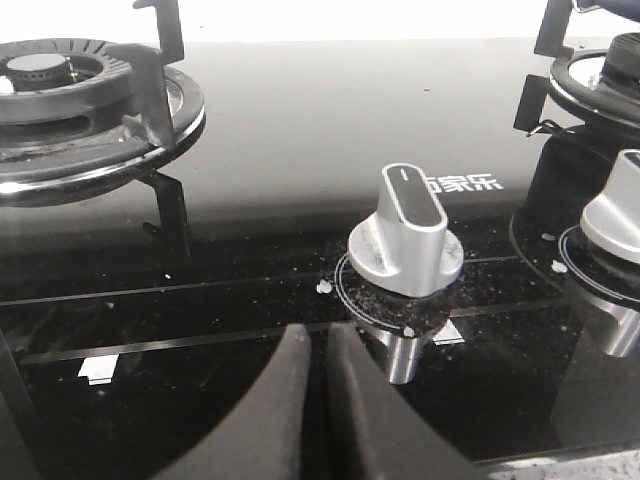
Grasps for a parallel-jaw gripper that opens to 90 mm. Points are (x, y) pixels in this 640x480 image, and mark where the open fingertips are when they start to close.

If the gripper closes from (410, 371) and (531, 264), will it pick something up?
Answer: No

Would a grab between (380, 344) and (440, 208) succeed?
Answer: Yes

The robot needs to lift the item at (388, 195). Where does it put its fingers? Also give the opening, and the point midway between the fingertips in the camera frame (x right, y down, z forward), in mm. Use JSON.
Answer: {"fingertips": [[318, 250], [491, 274]], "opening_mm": 65, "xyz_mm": [31, 16, 187]}

